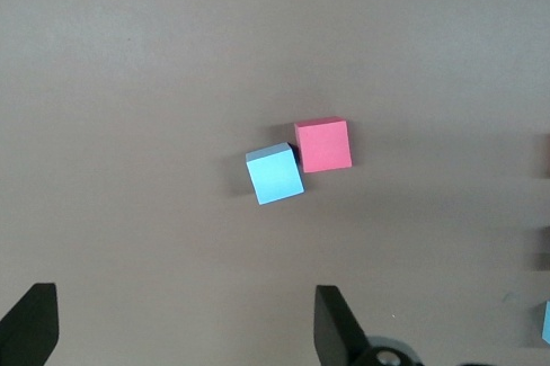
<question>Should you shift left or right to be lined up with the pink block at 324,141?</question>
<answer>Right</answer>
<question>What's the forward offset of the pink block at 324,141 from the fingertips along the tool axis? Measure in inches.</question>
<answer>15.4 in</answer>
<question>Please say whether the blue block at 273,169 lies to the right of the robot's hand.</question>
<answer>Yep</answer>
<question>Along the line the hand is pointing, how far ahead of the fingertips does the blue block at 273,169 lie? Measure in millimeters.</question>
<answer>396 mm</answer>
